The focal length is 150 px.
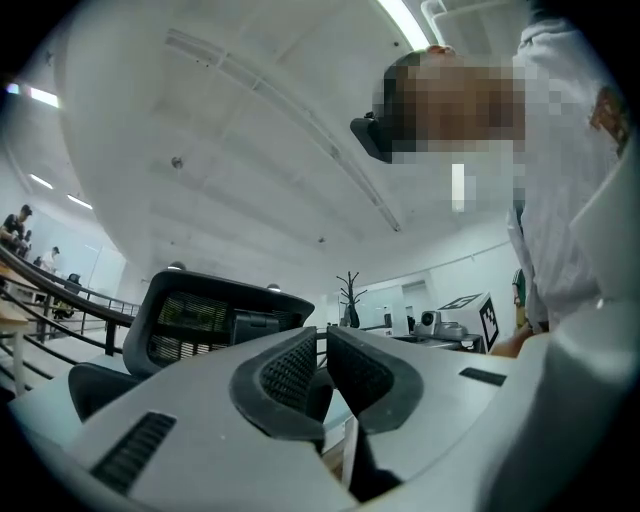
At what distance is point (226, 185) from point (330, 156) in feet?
8.601

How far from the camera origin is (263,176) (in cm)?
320.4

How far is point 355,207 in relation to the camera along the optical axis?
170.07 inches

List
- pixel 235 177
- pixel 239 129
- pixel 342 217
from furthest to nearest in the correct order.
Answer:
pixel 342 217
pixel 235 177
pixel 239 129

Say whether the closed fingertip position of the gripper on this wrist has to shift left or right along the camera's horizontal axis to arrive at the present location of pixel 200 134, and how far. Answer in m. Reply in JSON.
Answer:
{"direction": "left", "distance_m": 2.343}

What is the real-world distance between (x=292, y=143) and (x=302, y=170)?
2.214ft

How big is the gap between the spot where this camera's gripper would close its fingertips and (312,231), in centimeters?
521.3

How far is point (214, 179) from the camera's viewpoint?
301.3 cm

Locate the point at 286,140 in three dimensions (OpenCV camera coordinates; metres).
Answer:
(-0.665, -2.222, 2.484)

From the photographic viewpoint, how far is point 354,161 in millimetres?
2793

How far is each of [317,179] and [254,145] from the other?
158.3 cm

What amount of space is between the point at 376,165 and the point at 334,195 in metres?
1.341

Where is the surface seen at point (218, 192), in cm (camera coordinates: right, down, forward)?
(-269.0, -164.9, 337.3)

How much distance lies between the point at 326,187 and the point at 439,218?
3982mm

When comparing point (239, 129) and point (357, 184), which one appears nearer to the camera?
point (239, 129)

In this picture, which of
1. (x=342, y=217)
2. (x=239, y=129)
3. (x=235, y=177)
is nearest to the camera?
(x=239, y=129)

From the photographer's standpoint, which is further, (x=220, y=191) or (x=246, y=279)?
(x=246, y=279)

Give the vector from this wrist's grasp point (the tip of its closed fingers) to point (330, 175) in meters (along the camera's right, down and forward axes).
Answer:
(0.217, -1.922, 3.194)

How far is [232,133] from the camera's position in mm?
2176

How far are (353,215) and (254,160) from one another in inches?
124.51

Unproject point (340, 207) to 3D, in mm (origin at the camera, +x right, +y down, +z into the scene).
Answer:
(573, -1396, 4297)

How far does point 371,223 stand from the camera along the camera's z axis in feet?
16.368

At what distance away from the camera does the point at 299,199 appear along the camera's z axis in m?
3.941

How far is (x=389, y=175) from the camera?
123.58 inches

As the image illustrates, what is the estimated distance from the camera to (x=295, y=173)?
10.549ft

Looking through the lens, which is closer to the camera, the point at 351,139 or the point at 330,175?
the point at 351,139

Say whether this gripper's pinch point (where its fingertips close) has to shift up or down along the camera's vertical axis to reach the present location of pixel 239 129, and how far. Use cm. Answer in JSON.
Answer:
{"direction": "up", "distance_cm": 239.8}
